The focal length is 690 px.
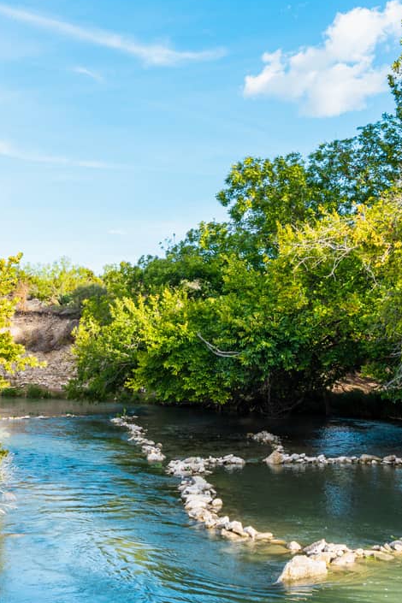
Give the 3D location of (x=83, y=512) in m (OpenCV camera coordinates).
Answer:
(-2.20, 3.93, 13.41)

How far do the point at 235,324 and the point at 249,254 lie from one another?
484cm

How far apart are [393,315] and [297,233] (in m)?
3.88

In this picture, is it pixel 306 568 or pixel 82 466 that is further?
pixel 82 466

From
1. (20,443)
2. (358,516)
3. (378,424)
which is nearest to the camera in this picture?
(358,516)

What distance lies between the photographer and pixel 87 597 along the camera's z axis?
909 centimetres

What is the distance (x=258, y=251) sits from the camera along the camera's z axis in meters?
29.5

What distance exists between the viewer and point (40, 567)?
1017 cm

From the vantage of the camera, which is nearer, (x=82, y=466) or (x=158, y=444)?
(x=82, y=466)

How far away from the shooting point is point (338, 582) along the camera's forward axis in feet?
31.6

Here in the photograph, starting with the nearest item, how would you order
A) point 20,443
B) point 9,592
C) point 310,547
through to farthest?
point 9,592 → point 310,547 → point 20,443

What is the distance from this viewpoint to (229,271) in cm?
2829

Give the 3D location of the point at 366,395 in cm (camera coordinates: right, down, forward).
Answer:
(740, 416, 3151)

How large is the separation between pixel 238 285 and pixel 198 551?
17.3 m

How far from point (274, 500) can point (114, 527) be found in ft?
12.0

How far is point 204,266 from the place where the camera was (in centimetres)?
3165

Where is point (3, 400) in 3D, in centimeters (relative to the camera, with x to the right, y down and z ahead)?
(-1059, 528, 3798)

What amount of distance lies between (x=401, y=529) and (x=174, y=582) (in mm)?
4770

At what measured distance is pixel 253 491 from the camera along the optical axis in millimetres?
15411

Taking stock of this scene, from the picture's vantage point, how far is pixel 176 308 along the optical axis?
3024 centimetres

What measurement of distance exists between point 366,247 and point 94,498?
791 centimetres

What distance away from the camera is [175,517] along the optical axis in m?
13.1

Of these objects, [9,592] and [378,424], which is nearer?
[9,592]
